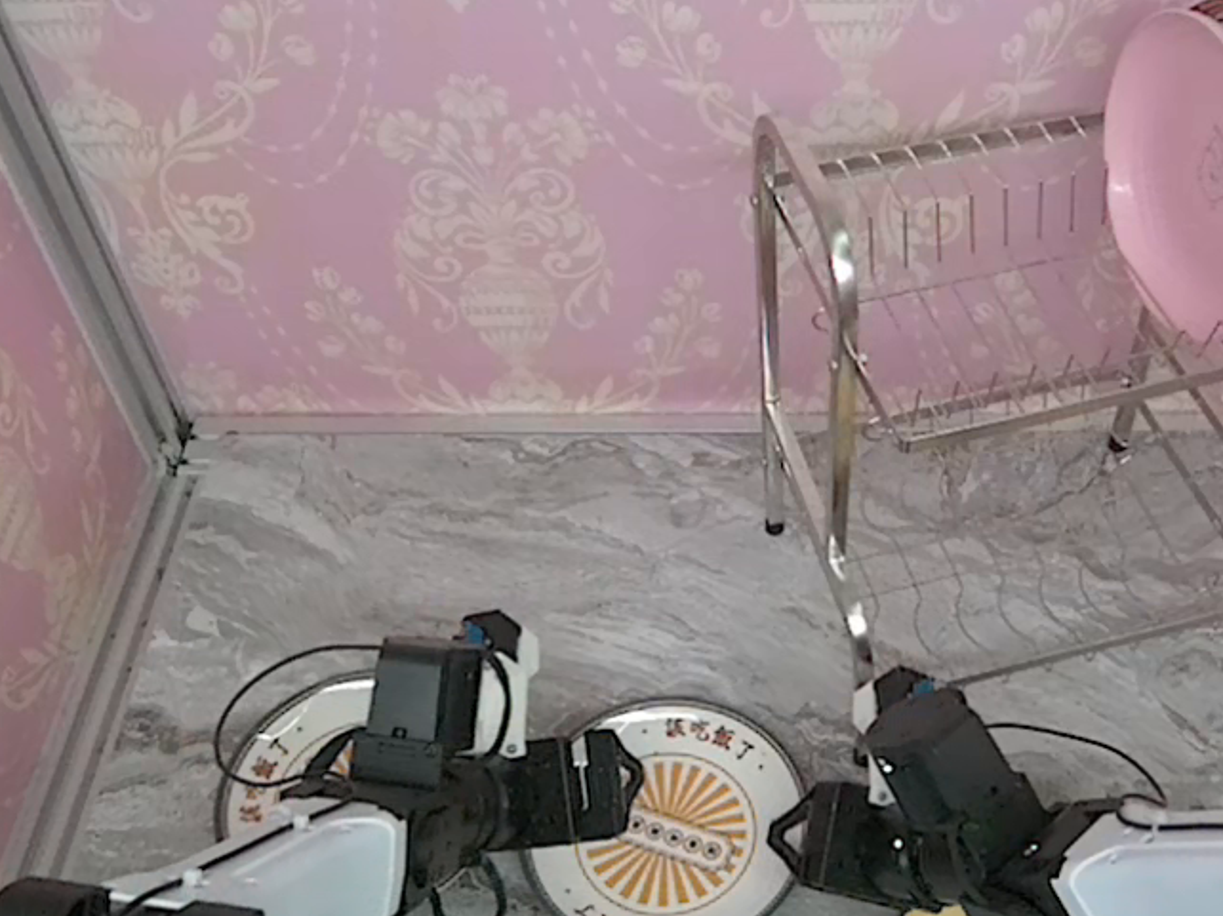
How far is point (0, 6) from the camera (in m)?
0.970
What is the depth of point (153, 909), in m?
0.514
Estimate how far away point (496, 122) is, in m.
1.044
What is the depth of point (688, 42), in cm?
99.7
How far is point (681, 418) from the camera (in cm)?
126.7
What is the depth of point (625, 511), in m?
1.183
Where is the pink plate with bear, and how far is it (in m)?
(1170, 126), 0.905 m
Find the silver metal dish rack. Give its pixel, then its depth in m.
(1012, 467), 1.211 m
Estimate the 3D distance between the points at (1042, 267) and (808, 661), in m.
0.341
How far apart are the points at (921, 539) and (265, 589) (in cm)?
53.0
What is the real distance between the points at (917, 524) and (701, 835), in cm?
33.2
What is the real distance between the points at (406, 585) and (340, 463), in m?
0.162
